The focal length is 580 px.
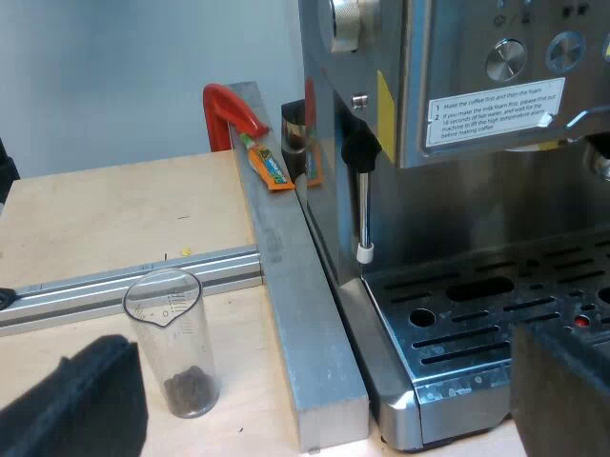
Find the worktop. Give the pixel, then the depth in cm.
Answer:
[105, 219], 65.2 cm

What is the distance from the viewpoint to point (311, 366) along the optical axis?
41.3 centimetres

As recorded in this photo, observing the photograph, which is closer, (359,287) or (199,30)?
(359,287)

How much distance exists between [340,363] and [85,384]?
13.11 inches

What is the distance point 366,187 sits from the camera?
41.4cm

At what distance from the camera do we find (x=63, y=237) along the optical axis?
630 mm

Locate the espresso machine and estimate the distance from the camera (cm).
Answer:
(457, 190), 45.0 cm

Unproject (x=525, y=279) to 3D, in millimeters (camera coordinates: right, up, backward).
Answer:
(171, -29, -465)

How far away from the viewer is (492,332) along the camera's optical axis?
42.3 cm

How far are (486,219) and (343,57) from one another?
0.641 feet

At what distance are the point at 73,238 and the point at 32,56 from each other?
2.248ft

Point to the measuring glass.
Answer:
(172,343)

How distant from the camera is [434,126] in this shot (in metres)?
0.279

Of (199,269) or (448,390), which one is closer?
(448,390)

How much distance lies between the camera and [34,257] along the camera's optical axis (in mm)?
606

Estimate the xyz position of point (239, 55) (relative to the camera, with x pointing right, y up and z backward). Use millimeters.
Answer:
(-152, 392, -1212)

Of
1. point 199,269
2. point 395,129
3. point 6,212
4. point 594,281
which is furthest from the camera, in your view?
point 6,212

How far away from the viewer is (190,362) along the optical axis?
1.326 ft

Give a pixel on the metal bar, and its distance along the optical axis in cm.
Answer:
(295, 314), 45.4 cm

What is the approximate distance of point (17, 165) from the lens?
1261 millimetres

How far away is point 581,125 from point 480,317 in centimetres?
18.1
